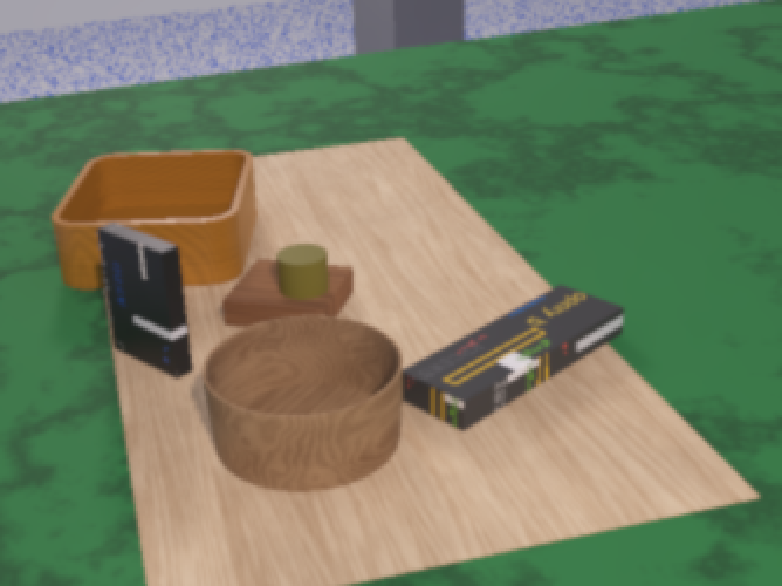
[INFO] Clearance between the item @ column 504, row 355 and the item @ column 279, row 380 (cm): 0.9 centimetres
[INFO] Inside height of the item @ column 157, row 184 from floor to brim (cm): 4.2 centimetres
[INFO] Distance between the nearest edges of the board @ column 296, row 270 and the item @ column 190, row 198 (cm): 1.7 centimetres
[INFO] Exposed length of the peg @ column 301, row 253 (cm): 2.3 centimetres
